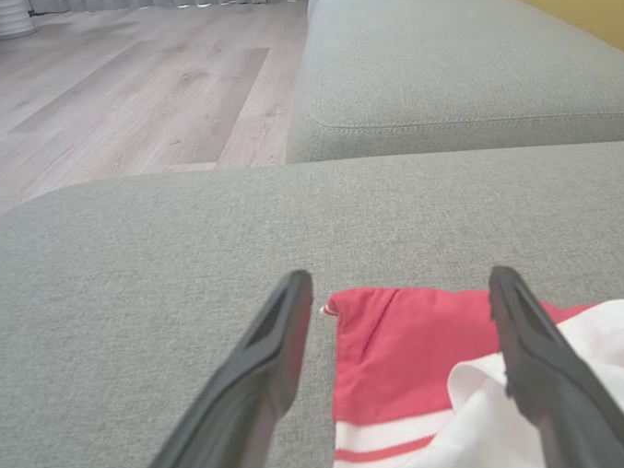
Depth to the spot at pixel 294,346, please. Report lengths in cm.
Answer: 8.9 cm
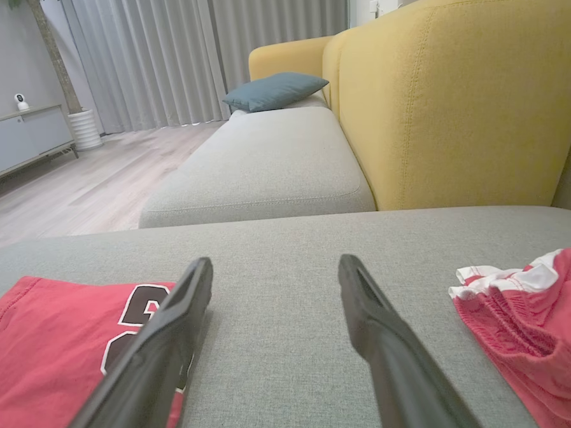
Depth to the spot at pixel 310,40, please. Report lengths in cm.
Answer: 276.1 cm
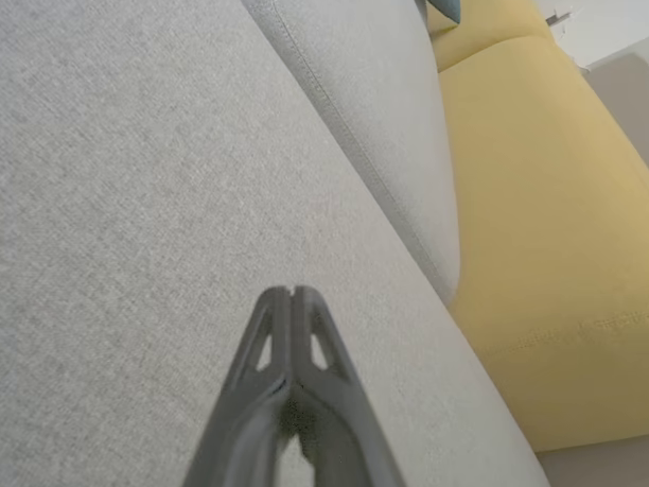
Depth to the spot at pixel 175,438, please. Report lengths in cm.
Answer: 18.2 cm
